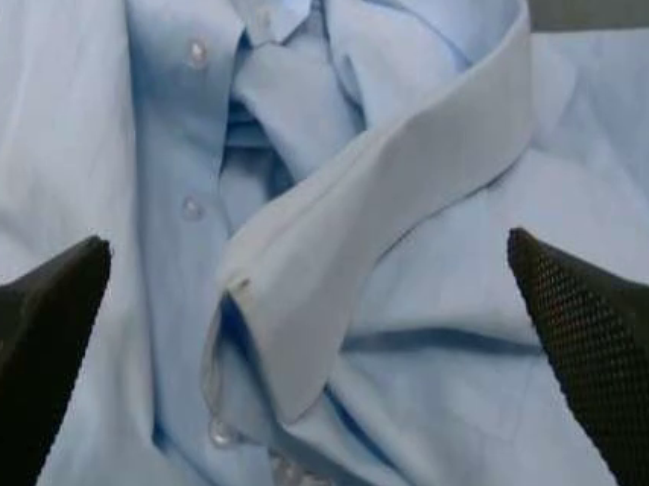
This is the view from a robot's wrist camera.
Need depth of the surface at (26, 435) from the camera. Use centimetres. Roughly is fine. 8
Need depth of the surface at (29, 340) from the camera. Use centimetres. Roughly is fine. 8
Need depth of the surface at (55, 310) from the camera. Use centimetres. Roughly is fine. 9
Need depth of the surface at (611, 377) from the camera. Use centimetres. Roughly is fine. 10
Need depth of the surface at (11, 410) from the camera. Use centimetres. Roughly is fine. 7
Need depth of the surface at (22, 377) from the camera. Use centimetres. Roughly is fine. 8
